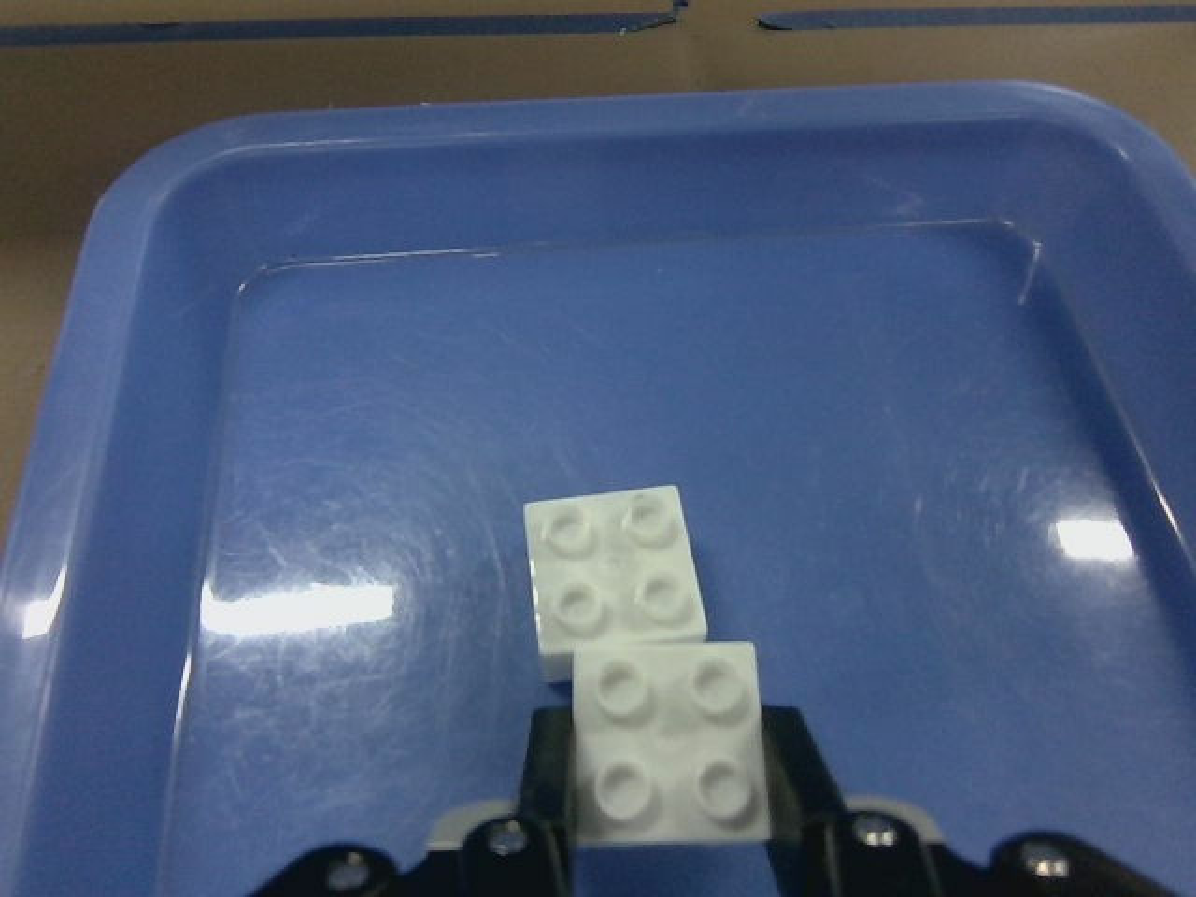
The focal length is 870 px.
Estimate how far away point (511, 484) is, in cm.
20.1
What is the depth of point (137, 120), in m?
0.264
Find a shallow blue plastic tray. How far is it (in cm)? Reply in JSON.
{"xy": [113, 468], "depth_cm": 17.2}
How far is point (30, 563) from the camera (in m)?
0.157
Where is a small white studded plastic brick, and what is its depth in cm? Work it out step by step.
Pixel: (668, 737)
Edge pixels: (668, 644), (672, 844)
Size in pixels = sqrt((672 - 668)**2 + (844 - 644)**2) = 200 px
Actual size ~ 3.2 cm
Distance from the camera = focal length * actual size / size in pixels = 870 * 3.2 / 200 = 13.9 cm
